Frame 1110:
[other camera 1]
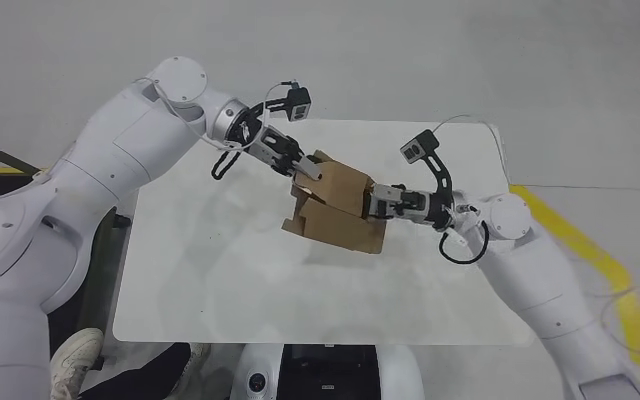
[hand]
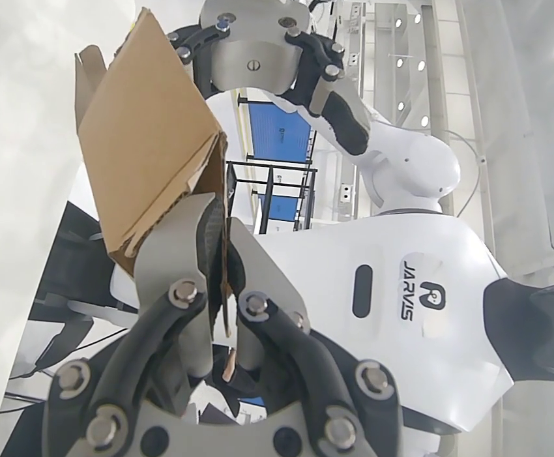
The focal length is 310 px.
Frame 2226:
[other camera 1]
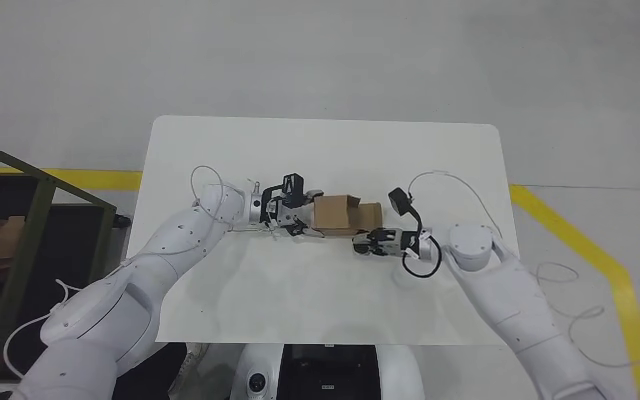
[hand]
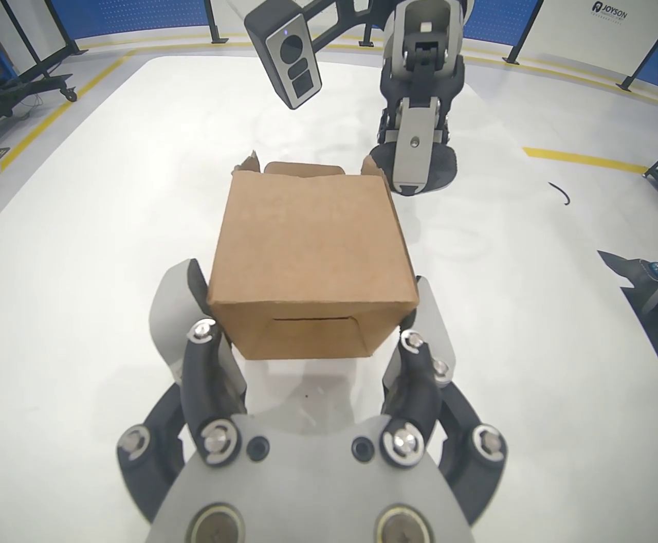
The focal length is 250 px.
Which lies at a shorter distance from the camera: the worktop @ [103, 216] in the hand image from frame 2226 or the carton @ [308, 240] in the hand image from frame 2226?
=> carton
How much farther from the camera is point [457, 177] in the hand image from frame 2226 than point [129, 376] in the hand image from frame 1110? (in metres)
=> 0.21
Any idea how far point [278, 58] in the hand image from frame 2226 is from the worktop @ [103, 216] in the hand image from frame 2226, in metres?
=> 0.20
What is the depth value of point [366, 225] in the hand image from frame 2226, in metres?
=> 0.11
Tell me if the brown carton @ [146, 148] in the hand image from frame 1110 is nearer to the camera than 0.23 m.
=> Yes.
